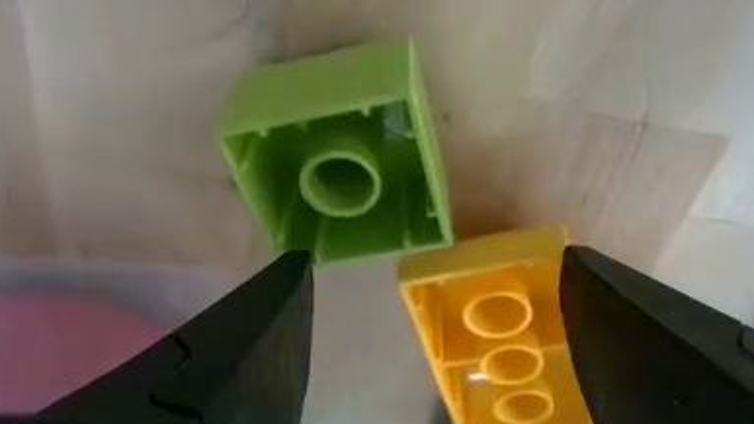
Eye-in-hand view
### Project the centers of the yellow block at pixel (477, 286) and the green block at pixel (325, 122) onto the image's horizontal axis. Which end of the resulting interval, right or left, comes from the yellow block at pixel (477, 286)?
Right

### Making a two-panel strip of the green block at pixel (325, 122) and the yellow block at pixel (477, 286) arranged as they are in the photo, which panel goes on the left, the green block at pixel (325, 122) or the yellow block at pixel (477, 286)?
The green block

### With y measured upward from the image's bottom edge, which of the yellow block at pixel (477, 286) or the green block at pixel (325, 122) comes first when sorting by y descending?
The green block

